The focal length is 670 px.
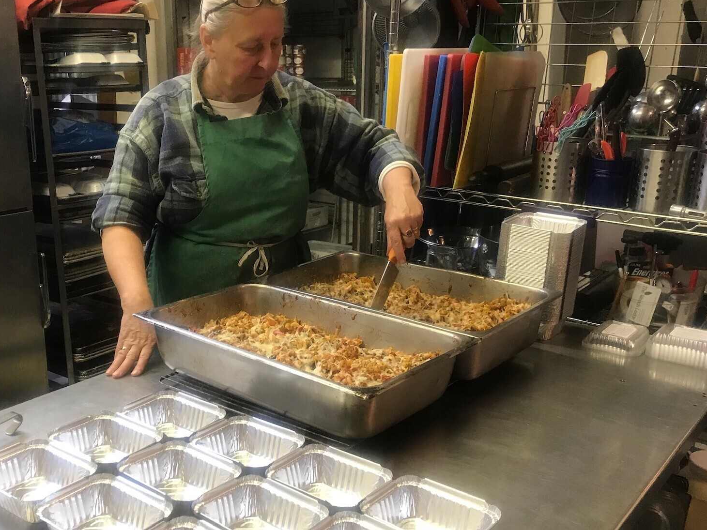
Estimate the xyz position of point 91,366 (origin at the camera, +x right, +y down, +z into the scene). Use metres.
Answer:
(-1.13, 0.44, 2.89)

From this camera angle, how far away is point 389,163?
1599mm

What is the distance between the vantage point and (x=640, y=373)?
54.8 inches

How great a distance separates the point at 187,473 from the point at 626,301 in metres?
1.23

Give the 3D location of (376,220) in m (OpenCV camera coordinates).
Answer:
(0.09, -0.16, 2.41)

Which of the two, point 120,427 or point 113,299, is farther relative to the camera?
point 113,299

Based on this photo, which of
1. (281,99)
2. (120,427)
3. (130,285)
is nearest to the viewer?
(120,427)

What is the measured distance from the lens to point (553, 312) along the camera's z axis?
1.56 metres

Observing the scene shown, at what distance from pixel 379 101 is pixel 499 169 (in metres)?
0.81

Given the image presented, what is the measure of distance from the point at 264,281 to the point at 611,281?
1.02 m

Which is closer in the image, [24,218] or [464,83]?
[464,83]

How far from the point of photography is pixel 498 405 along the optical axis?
125 cm

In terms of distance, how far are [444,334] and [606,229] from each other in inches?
44.9

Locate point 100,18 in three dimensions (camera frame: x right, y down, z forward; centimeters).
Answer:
(-99, -97, 261)

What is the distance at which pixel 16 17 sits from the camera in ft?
7.59

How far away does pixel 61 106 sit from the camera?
3.02 m

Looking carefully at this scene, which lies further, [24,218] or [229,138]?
[24,218]

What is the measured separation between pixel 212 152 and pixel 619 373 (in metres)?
1.02

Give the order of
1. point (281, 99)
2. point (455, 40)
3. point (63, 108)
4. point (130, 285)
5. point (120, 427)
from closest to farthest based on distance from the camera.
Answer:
point (120, 427)
point (130, 285)
point (281, 99)
point (455, 40)
point (63, 108)

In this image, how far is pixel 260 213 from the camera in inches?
63.5

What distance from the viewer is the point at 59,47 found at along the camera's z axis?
253 cm

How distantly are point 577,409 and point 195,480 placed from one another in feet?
2.29

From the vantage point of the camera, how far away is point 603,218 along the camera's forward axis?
4.95ft
